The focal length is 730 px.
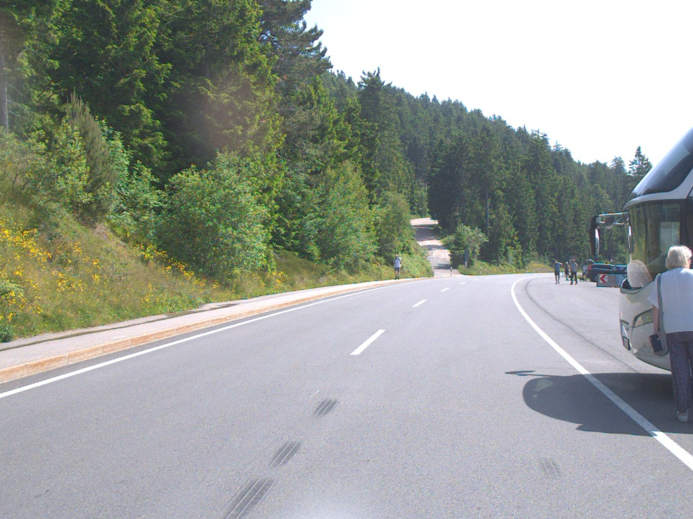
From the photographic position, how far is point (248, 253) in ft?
91.3

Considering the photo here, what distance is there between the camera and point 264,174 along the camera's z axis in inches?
1332

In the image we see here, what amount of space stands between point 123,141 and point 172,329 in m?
18.9

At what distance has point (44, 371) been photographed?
9658 mm

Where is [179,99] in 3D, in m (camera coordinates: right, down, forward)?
(-8.21, -7.46, 35.78)

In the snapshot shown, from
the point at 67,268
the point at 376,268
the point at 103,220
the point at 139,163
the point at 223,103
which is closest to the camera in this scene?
the point at 67,268

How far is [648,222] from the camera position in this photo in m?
10.4

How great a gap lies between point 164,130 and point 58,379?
25553mm

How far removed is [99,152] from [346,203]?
2592cm

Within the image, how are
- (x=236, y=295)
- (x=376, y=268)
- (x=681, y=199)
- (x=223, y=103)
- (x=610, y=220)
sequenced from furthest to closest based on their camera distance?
(x=376, y=268)
(x=223, y=103)
(x=236, y=295)
(x=610, y=220)
(x=681, y=199)

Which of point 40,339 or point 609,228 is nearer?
point 609,228

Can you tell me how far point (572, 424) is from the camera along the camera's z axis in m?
6.83

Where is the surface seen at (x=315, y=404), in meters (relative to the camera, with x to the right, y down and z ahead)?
(-0.32, 1.44, 7.57)

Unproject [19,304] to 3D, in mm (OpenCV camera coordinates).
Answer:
(-6098, 797, 13660)

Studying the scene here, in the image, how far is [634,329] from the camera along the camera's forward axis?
369 inches

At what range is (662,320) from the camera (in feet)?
23.8

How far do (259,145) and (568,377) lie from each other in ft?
86.5

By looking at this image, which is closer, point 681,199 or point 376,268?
point 681,199

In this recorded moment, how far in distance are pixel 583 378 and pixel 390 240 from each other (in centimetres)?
5645

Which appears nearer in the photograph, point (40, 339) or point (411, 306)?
point (40, 339)

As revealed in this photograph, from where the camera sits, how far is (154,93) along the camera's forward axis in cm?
3263

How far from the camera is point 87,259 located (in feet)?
64.8

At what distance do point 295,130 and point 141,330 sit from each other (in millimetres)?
34173
